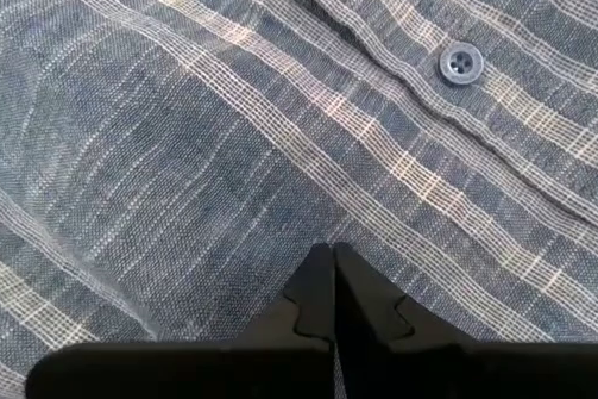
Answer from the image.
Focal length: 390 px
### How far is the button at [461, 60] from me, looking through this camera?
That's 12.7 centimetres.

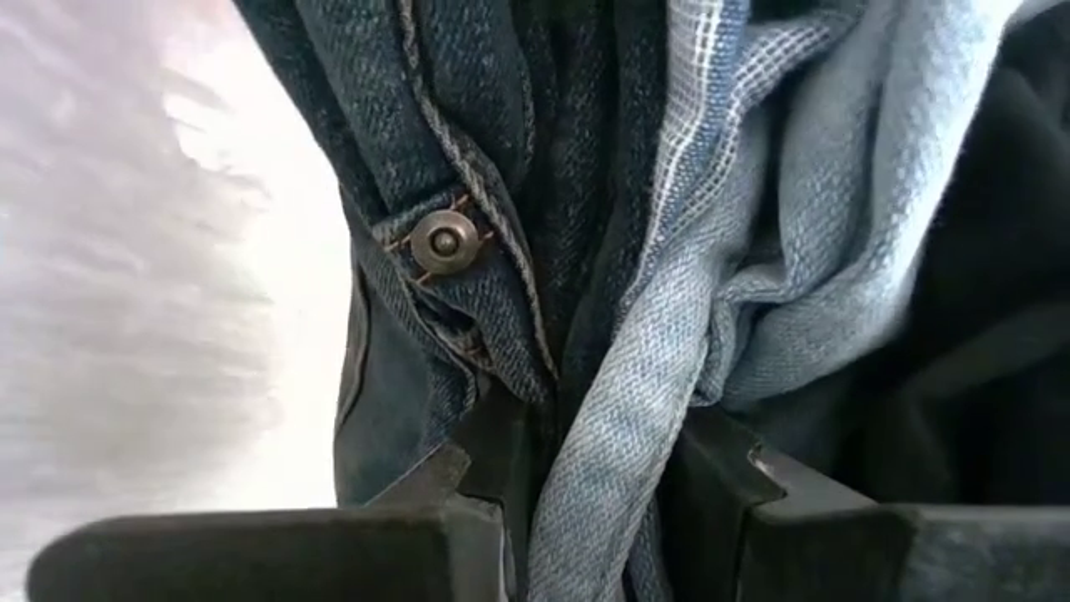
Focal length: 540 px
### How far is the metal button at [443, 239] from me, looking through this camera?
That's 8.7 centimetres.

